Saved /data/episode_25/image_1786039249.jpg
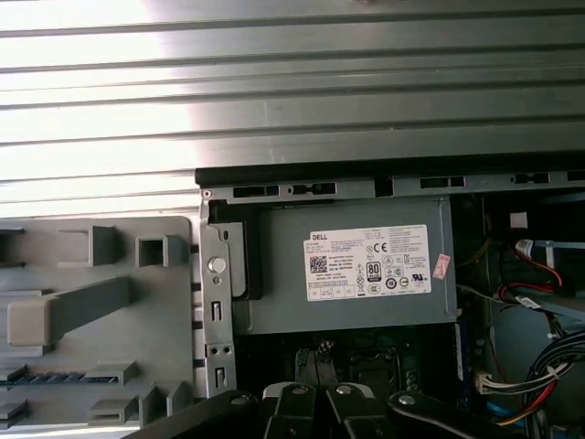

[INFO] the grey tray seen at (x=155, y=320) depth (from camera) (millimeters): 371
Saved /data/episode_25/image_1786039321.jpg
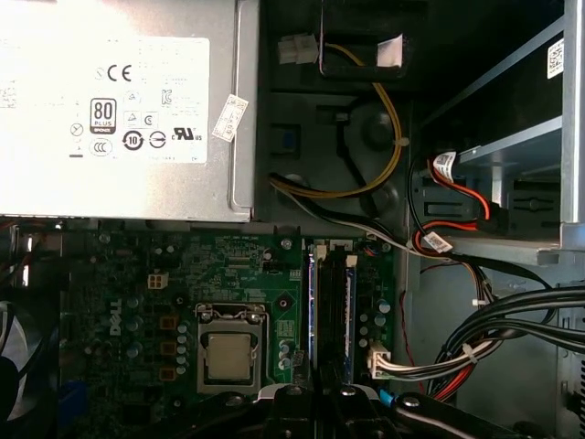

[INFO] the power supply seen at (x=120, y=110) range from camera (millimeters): 121
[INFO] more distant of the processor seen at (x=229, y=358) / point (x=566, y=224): processor seen at (x=229, y=358)
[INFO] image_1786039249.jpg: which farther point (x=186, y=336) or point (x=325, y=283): point (x=186, y=336)
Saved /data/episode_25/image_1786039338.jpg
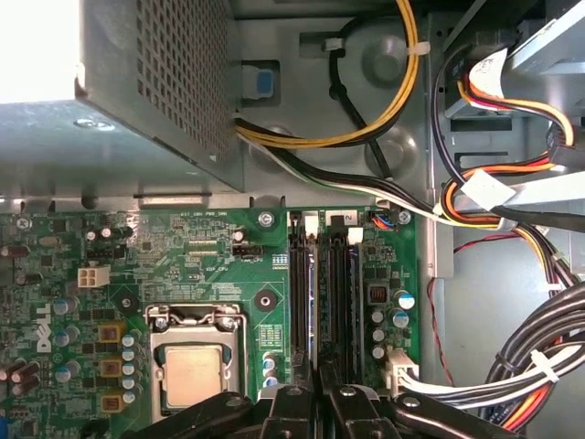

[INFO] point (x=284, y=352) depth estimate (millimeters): 191
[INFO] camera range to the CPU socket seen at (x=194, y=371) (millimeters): 187
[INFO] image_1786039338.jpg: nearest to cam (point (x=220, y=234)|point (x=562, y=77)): point (x=562, y=77)
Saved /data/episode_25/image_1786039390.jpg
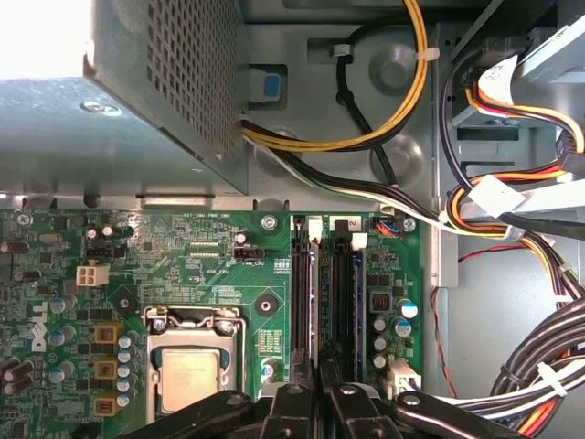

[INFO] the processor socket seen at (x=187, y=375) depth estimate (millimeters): 183
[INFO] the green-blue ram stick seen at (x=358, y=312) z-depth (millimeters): 168
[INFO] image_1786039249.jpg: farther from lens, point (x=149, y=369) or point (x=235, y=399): point (x=149, y=369)
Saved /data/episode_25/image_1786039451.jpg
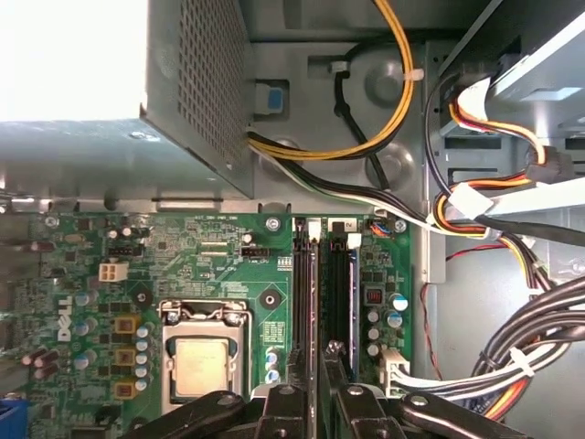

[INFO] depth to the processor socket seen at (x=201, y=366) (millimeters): 202
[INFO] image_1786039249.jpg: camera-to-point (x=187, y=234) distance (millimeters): 376
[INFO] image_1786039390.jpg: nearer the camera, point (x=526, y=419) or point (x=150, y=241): point (x=526, y=419)
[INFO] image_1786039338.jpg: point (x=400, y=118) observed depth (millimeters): 202
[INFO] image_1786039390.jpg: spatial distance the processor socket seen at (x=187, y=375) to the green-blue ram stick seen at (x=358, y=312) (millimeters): 92
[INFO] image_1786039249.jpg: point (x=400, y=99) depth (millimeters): 388
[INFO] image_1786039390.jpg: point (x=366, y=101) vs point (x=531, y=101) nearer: point (x=531, y=101)
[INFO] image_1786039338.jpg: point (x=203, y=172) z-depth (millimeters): 124
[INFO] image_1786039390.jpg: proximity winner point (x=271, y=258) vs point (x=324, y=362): point (x=324, y=362)
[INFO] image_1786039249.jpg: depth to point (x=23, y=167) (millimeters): 380
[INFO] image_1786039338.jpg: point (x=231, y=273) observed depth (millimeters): 193
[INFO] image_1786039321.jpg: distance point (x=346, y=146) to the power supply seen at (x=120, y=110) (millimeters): 185
